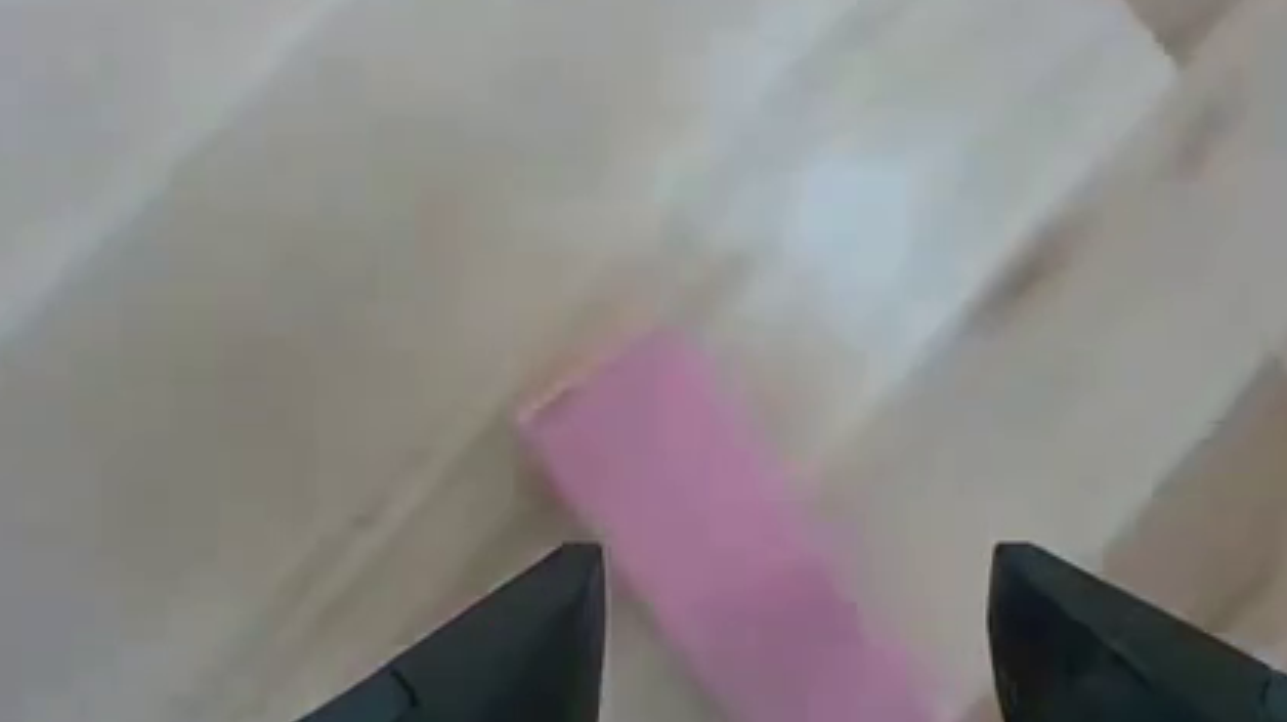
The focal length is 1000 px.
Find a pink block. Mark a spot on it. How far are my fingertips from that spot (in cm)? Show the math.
Where the fingertips would meet: at (808, 594), depth ≈ 11.0 cm
Pink block: at (665, 474), depth ≈ 13.9 cm
Ahead = object depth − fingertip depth = 13.9 − 11.0 = 2.9 cm
Right of the fingertips ≈ -1.7 cm
Down from the fingertips ≈ -1.2 cm
Straight-line distance = √(ahead² + right² + down²) = √(2.9² + (-1.7)² + (-1.2)²) = 3.6 cm
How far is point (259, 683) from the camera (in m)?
0.130
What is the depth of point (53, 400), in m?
0.123
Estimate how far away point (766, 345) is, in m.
0.141
